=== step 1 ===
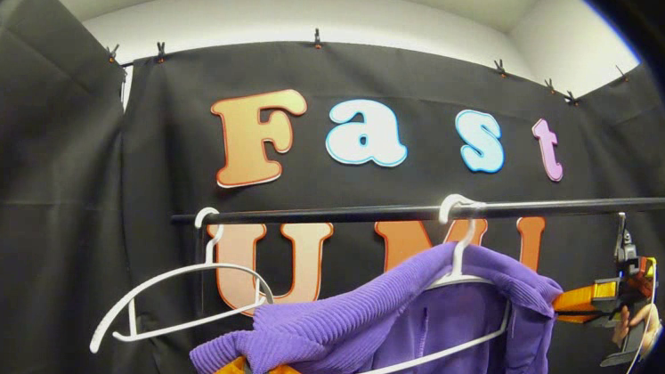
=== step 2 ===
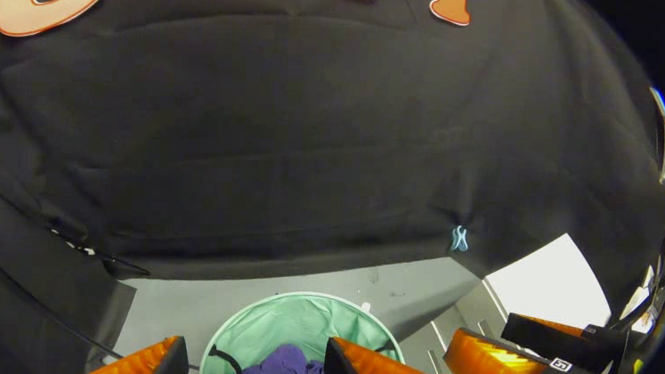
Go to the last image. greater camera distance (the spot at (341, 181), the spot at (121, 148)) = The spot at (341, 181).
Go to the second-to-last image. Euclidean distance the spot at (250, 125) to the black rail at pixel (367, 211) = 59 cm.
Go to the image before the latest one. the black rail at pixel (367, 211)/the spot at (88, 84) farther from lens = The spot at (88, 84).
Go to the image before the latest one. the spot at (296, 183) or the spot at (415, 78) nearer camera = The spot at (296, 183).
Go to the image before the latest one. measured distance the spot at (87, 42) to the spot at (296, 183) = 85 cm.
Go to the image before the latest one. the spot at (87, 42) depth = 53 cm.
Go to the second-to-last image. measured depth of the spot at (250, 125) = 78 cm.
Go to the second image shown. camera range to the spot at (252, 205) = 75 cm.
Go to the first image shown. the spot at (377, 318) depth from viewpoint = 16 cm.
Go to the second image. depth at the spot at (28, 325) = 33 cm.
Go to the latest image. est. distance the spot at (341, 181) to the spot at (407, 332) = 67 cm.
